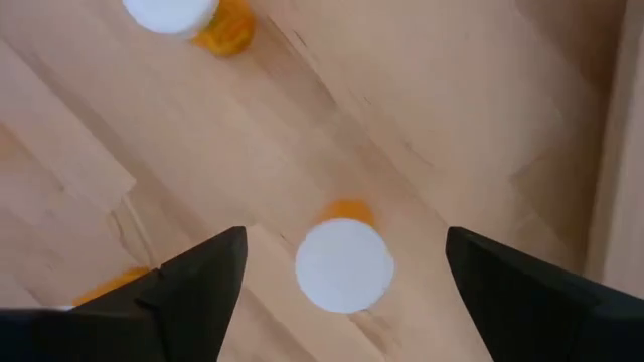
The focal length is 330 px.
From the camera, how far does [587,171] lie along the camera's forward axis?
0.19m

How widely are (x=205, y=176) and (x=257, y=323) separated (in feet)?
0.37

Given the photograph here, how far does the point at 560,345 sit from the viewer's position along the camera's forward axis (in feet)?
0.21

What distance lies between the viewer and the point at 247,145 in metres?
0.21

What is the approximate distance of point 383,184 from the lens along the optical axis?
0.682 ft

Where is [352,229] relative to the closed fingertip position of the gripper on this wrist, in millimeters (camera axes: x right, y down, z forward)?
(5, 3, 38)

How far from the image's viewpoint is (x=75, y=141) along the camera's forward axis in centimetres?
22.9

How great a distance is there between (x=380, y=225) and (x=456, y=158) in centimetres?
6.3

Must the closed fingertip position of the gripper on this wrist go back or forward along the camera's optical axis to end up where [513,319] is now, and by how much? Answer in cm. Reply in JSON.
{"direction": "back", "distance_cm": 3.4}

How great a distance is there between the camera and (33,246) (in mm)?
247

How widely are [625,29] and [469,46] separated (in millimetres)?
67

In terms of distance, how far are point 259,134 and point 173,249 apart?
4.15 inches

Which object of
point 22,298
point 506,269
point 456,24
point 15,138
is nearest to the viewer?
point 506,269

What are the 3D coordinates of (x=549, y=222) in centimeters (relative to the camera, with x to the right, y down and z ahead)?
(14.3, 2.5, 19.9)

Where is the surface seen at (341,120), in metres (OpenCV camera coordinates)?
(0.014, -0.040, 0.204)

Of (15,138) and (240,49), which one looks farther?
(15,138)

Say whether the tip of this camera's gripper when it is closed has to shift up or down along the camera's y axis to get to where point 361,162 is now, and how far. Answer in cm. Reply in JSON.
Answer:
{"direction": "up", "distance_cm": 3.2}

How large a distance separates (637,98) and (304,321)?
0.22m

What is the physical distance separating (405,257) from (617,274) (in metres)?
0.10

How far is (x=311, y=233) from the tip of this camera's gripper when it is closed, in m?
0.04

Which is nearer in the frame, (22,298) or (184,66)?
(184,66)

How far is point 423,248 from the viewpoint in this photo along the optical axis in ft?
0.69

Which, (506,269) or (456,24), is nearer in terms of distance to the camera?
(506,269)

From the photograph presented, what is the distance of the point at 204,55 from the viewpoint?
20.8 centimetres

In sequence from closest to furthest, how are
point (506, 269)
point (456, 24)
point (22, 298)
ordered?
point (506, 269) < point (456, 24) < point (22, 298)

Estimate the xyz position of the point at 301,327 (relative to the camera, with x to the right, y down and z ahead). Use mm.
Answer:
(-12, 103, 231)

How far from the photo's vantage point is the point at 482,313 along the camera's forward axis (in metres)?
0.09
